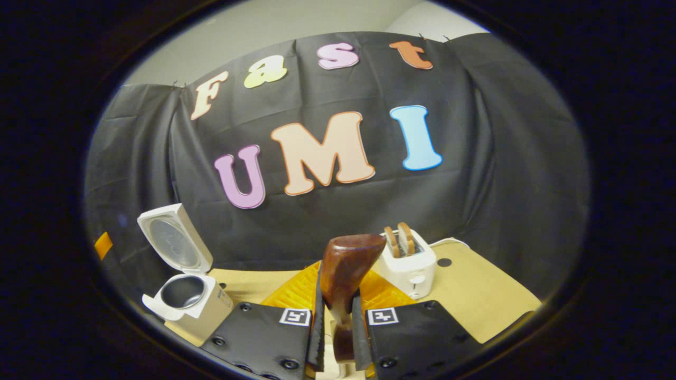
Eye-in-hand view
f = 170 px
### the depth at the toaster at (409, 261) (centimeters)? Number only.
34.7

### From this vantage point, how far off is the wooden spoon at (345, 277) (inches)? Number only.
3.1

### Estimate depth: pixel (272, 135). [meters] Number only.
0.641

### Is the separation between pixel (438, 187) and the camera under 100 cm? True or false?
true

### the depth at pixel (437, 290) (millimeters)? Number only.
365

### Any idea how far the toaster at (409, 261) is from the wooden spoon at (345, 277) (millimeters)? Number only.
340

